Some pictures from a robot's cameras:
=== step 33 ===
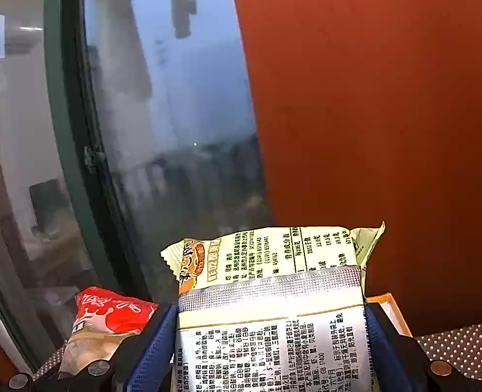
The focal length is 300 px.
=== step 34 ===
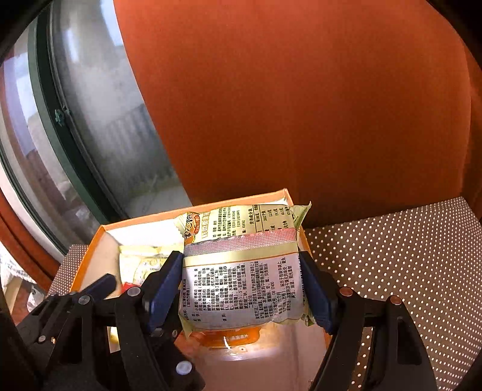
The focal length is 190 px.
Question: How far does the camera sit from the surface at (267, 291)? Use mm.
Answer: 85 millimeters

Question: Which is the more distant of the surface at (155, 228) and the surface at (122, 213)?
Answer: the surface at (122, 213)

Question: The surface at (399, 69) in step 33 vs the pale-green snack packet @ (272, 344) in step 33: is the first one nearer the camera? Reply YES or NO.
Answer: NO

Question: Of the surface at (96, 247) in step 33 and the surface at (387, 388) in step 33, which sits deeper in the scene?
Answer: the surface at (96, 247) in step 33

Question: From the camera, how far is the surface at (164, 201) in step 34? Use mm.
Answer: 505 millimeters

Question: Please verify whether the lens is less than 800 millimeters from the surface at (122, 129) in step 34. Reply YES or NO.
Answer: YES

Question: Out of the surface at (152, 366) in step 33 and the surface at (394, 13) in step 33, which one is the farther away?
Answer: the surface at (394, 13) in step 33

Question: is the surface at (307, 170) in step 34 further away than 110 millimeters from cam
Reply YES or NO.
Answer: YES

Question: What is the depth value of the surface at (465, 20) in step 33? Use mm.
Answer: 232 millimeters

